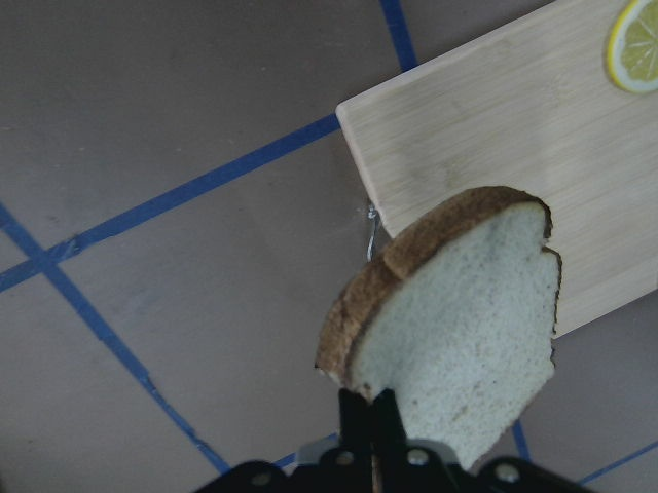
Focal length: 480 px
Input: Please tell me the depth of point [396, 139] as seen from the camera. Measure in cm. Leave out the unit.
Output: 27.0
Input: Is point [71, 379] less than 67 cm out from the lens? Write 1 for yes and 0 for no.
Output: 1
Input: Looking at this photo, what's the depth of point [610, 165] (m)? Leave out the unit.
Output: 0.311
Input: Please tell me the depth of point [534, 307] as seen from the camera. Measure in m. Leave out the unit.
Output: 0.184
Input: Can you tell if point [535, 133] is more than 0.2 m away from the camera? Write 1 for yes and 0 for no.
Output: 1
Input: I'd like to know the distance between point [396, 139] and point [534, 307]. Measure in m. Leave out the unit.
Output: 0.128
